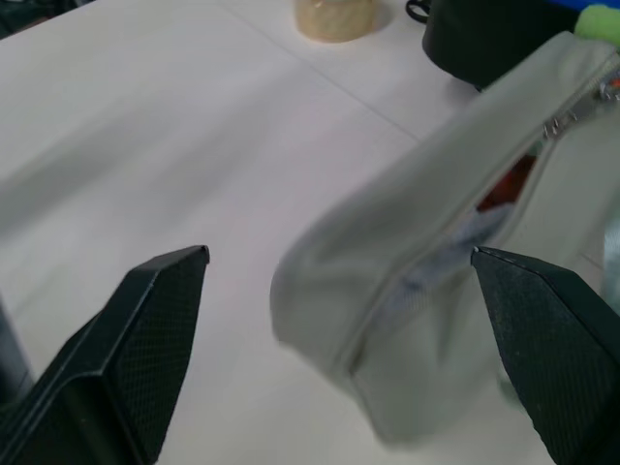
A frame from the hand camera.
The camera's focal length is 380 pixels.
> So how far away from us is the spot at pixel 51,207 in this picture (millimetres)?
368
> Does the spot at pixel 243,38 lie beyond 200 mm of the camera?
yep
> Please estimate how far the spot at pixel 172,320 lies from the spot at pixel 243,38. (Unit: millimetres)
511
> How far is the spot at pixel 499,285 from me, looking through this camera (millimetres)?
90
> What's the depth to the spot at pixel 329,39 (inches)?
19.0
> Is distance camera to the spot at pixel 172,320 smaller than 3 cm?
nope
